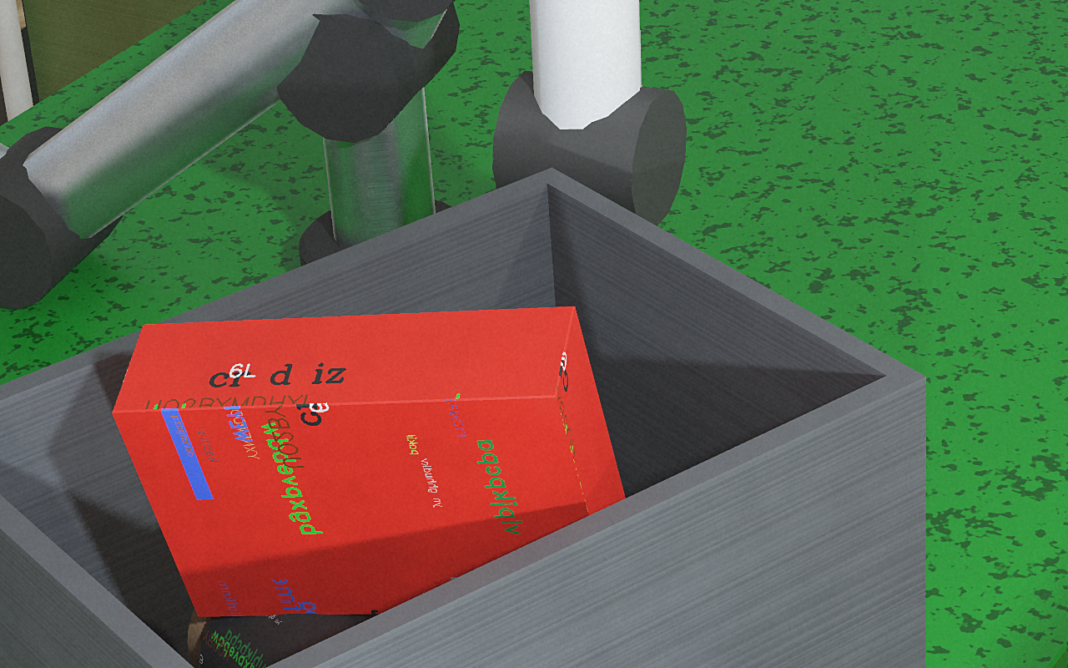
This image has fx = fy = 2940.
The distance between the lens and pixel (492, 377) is 1.31 metres.
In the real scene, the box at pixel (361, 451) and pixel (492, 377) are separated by 0.07 metres, point to point.
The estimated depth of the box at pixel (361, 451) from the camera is 1.34 metres.
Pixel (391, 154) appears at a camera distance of 1.89 metres.
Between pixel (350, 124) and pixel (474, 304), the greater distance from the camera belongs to pixel (350, 124).
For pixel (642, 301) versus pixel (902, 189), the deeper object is pixel (902, 189).
